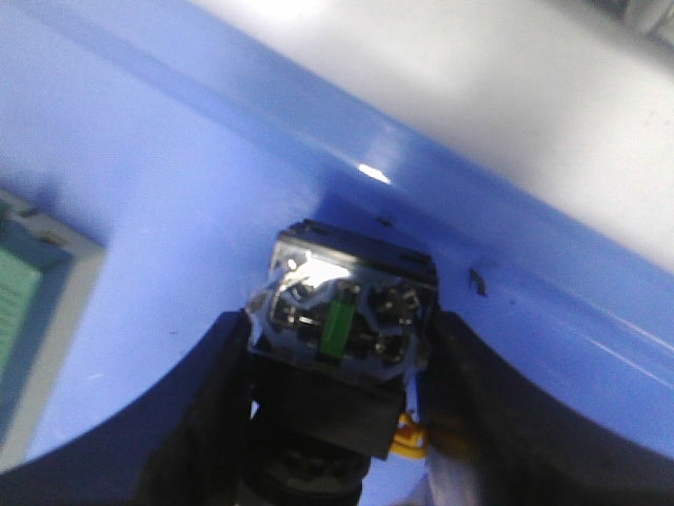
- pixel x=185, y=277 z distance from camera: 0.16 m.
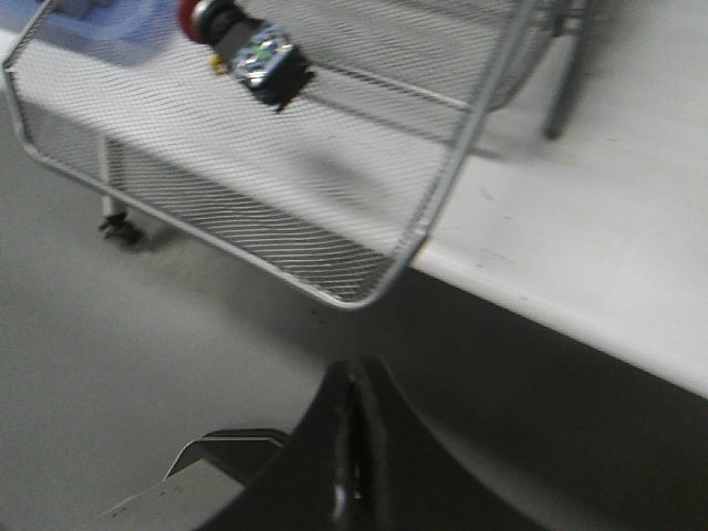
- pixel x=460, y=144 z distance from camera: 0.23 m.
